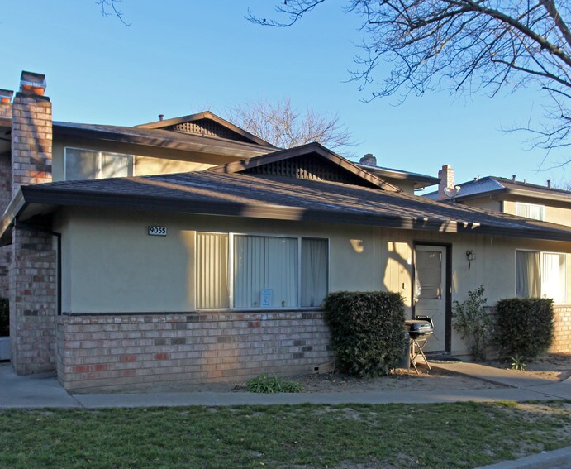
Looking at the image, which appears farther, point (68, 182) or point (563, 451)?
point (68, 182)

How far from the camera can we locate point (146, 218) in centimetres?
887

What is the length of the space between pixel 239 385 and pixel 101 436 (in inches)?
126

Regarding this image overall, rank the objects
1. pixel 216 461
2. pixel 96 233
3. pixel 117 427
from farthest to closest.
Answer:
pixel 96 233 > pixel 117 427 > pixel 216 461

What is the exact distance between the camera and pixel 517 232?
39.9ft

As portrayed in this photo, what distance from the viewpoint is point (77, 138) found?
14.0 m

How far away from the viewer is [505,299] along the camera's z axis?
12.5 meters

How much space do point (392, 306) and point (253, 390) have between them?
121 inches

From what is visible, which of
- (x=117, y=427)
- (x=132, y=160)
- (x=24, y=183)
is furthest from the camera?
(x=132, y=160)

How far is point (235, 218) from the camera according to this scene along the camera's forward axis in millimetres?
9579

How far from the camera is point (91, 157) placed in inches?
561

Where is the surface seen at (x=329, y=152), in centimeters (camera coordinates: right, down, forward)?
(111, -206, 1440)

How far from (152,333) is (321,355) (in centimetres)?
306

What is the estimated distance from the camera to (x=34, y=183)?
410 inches

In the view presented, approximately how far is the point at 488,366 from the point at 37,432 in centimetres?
874

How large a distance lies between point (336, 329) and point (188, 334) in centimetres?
264

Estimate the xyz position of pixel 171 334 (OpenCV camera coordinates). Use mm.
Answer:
(-1756, 1543, 8778)

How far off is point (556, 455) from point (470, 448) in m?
0.93

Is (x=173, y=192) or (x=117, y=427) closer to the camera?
(x=117, y=427)

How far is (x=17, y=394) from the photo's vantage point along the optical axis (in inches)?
307

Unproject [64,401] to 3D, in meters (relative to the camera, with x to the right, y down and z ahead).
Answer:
(-2.87, 2.17, 7.39)

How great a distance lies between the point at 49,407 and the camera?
7.03 m

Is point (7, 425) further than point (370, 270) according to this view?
No
